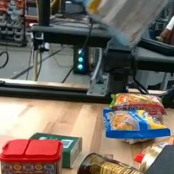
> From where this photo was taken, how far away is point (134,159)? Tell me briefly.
Looks like 46.6 cm.
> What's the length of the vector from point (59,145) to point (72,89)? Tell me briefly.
Roughly 46.5 cm in a straight line.
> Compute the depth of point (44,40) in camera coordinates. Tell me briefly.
It's 125.1 cm away.
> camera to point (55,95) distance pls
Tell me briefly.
Somewhere near 78.0 cm.
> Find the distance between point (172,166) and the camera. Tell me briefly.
Looks like 7.7 cm.
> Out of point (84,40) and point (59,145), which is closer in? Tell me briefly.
Point (59,145) sits closer.
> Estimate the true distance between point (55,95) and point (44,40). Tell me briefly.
They're about 52.6 cm apart.
